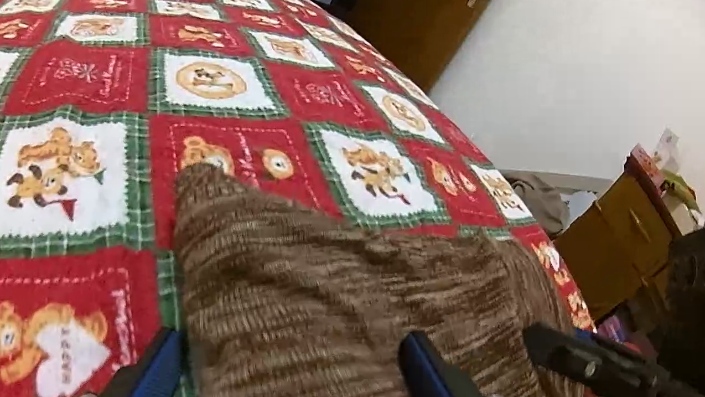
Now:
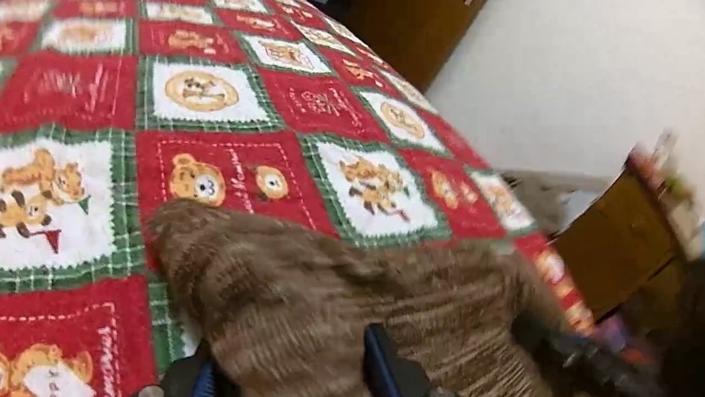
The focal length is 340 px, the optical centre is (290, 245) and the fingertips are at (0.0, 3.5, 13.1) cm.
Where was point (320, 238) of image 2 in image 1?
[328, 216]
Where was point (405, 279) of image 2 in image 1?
[414, 261]
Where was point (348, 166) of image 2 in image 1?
[350, 152]
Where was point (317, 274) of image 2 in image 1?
[329, 249]
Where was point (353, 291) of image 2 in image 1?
[365, 268]
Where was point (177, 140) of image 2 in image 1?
[188, 124]
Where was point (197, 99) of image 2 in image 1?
[207, 87]
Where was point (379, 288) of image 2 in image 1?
[390, 267]
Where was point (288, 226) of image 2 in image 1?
[296, 203]
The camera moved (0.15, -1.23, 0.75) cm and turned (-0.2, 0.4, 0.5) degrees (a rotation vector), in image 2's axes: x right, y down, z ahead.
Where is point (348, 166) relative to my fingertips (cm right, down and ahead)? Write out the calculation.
Match in image 1: (350, 152)
Lens distortion: too large to triangulate
Estimated depth ~ 20.8 cm
Right of the camera = (x - centre x) * depth / focal length = (348 - 290) * 20.8 / 340 = 3.5 cm
Down from the camera = (y - centre y) * depth / focal length = (166 - 245) * 20.8 / 340 = -4.8 cm
Offset = (right, down, depth) - fingertips = (3.5, -4.8, 20.8) - (0.0, 3.5, 13.1) = (3.5, -8.3, 7.7) cm
If I closed now, would that point be between the fingertips? no
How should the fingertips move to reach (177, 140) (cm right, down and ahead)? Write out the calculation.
Match in image 1: (188, 124)
Lens distortion: too large to triangulate
Estimated depth ~ 16.9 cm
Right of the camera ~ -6.1 cm
Down from the camera ~ -5.6 cm
Offset = (right, down, depth) - fingertips = (-6.1, -5.6, 16.9) - (0.0, 3.5, 13.1) = (-6.1, -9.1, 3.8) cm
If I closed now, would that point be between the fingertips? no
